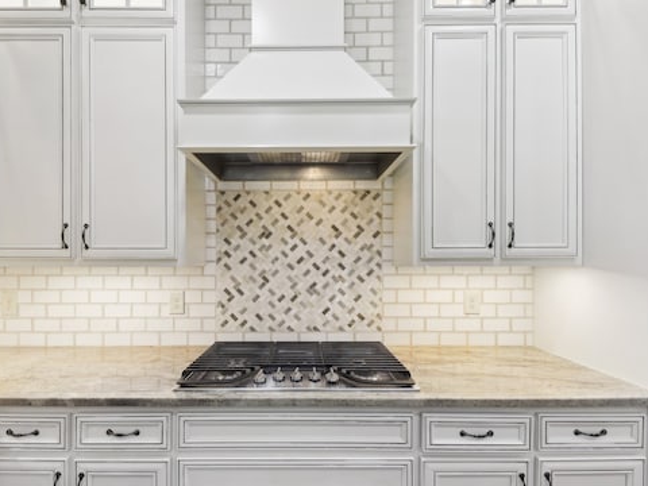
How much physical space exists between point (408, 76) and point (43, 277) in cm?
198

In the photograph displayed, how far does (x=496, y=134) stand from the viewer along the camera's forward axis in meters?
2.07

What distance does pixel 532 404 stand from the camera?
1.73 meters

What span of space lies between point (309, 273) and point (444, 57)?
1160 millimetres

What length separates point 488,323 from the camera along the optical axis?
2.48 metres

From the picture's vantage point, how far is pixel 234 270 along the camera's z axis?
2.40m

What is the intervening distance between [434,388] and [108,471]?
47.0 inches

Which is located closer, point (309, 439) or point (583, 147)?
point (309, 439)

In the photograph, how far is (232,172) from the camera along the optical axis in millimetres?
2345

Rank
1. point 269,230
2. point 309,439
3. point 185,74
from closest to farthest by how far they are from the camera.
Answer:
point 309,439 < point 185,74 < point 269,230

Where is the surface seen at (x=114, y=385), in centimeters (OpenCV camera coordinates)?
(-78, 53, 176)

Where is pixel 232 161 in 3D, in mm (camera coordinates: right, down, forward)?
(-440, -393, 2290)

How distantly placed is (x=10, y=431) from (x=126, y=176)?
1.04 m

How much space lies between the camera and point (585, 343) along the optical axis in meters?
2.12

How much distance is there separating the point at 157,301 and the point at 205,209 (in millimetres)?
516

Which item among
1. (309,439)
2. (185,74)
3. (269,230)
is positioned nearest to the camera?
(309,439)

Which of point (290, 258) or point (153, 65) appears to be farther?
point (290, 258)

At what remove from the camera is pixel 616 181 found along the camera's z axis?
6.28ft

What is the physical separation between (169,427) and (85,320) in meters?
0.95

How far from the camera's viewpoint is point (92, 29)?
1.97 m

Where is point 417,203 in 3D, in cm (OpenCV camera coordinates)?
(39, -17, 205)

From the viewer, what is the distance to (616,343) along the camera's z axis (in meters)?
1.93

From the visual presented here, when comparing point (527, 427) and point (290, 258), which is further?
point (290, 258)
